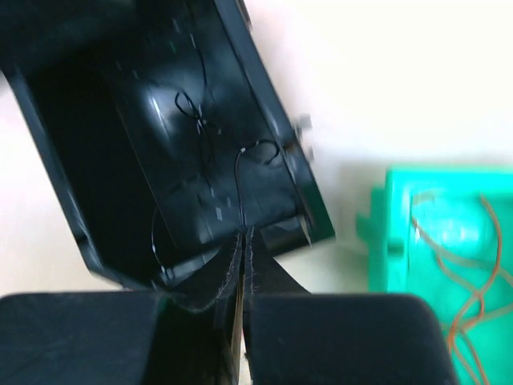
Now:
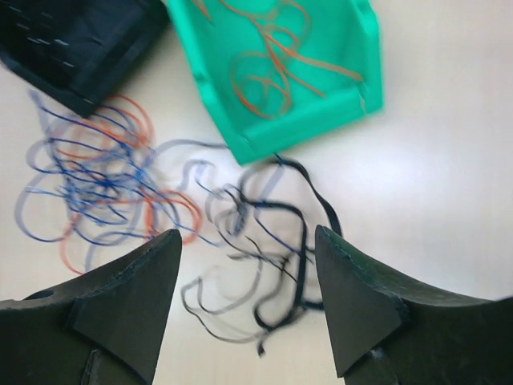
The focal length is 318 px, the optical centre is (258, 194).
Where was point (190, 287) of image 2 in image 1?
out of view
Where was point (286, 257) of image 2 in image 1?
out of view
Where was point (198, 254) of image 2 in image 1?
out of view
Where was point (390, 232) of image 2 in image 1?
out of view
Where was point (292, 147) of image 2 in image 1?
out of view
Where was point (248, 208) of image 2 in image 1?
out of view
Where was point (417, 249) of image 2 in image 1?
out of view
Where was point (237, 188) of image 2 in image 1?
out of view
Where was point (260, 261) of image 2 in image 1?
out of view
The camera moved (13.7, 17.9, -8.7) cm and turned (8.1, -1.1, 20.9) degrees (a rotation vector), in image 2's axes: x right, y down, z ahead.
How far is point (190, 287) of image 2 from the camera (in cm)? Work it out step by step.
Same point in image 1: out of view, so can't triangulate
Depth by eye ≈ 29.0 cm
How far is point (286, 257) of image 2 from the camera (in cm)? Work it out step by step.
Same point in image 1: out of view, so can't triangulate
Depth by eye ≈ 27.8 cm
